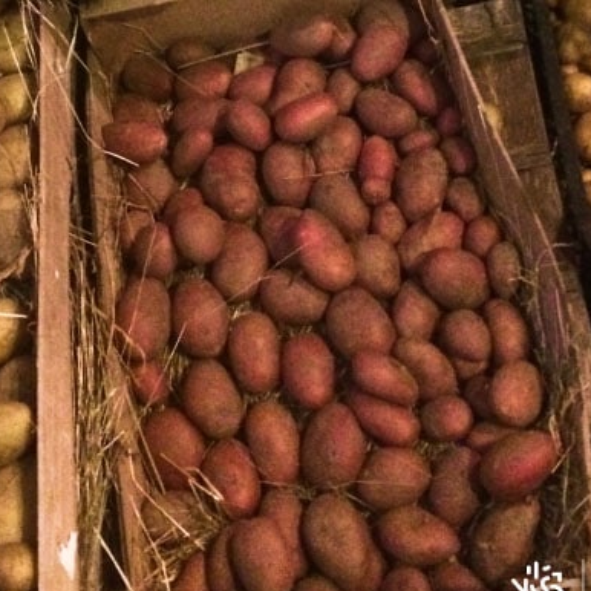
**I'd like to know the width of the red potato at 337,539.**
around 2.3 inches

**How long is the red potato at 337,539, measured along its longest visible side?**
around 3.3 inches

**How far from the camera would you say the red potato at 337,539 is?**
around 46.8 inches

